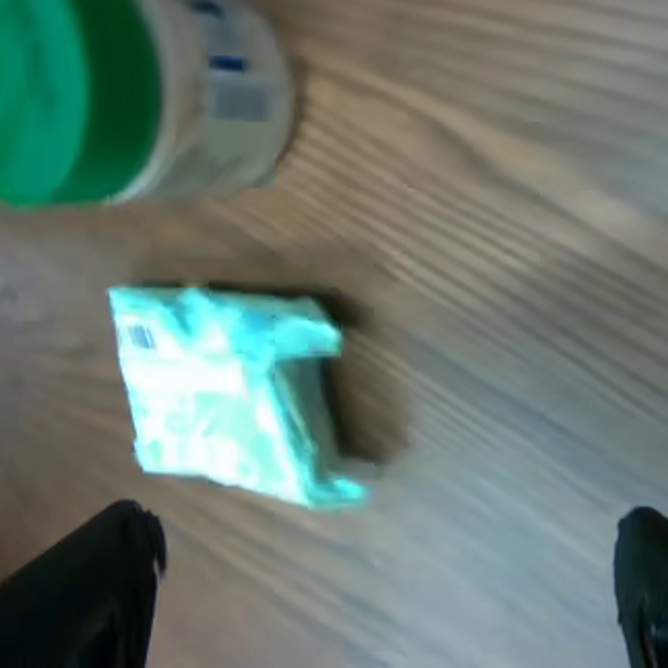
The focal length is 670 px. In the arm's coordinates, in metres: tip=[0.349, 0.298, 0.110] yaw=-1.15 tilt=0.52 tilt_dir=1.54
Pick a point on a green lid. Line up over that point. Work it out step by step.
Green lid: pixel (42, 50)
Spot straight below the gripper: (585, 338)
Offset right in the picture ≈ -0.115 m
Offset up in the picture ≈ 0.077 m
Picture right, in the arm's axes = (cos(yaw), sin(yaw)) = (cos(-1.15), sin(-1.15)) = (0.408, -0.913)
Picture up, in the arm's axes = (-sin(yaw), cos(yaw)) = (0.913, 0.408)
Move = offset right * picture right + offset up * picture up = -0.115 * (0.408, -0.913) + 0.077 * (0.913, 0.408) = (0.023, 0.136) m
New position = tip + move = (0.349, 0.298) + (0.023, 0.136) = (0.372, 0.434) m
Length of the move = sqrt(0.023^2 + 0.136^2) = 0.138 m
Already lined up (within 0.02 m)? 0.138 >= 0.02, so no
